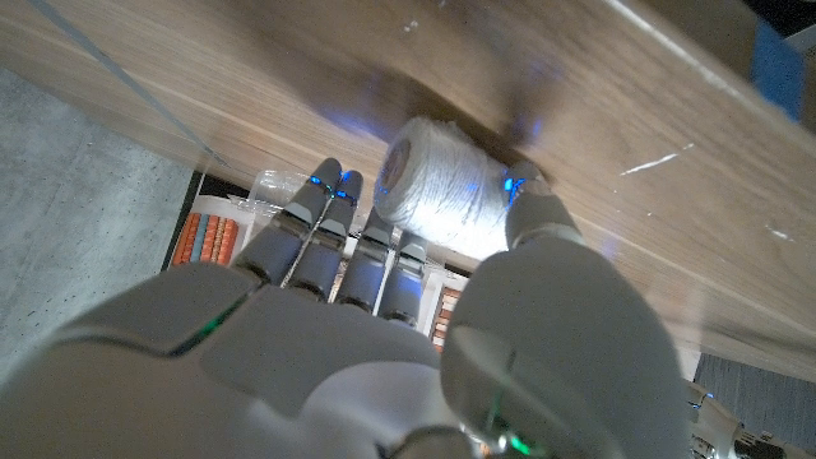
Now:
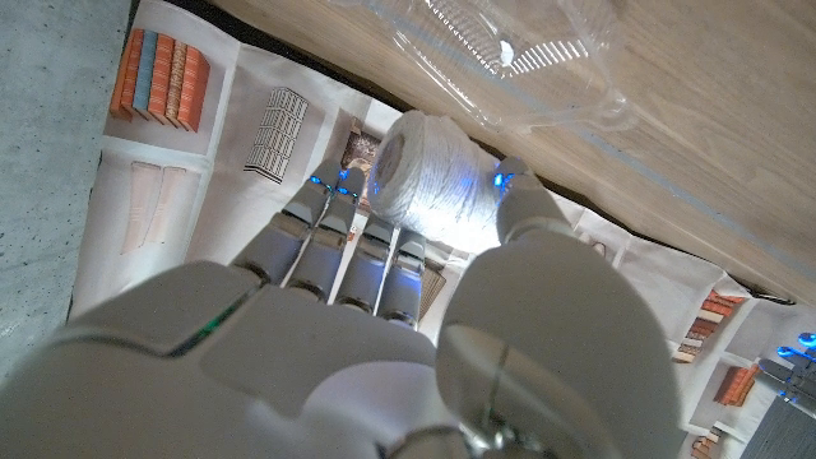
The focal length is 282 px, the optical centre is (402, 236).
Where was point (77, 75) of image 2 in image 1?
[137, 236]
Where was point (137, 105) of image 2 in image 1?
[192, 259]
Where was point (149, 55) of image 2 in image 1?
[203, 228]
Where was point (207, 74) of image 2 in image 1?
[236, 232]
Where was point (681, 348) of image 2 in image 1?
hidden
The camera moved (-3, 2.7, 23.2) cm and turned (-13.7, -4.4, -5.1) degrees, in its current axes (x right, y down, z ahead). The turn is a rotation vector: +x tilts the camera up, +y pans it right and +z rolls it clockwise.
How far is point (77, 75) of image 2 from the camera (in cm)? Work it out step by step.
Same point in image 1: (137, 236)
Lens distortion: small, but non-square pixels can throw off triangulation
Estimated depth ≈ 48.3 cm
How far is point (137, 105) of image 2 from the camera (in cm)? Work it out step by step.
Same point in image 1: (192, 259)
Lens distortion: small, but non-square pixels can throw off triangulation
Estimated depth ≈ 38.4 cm
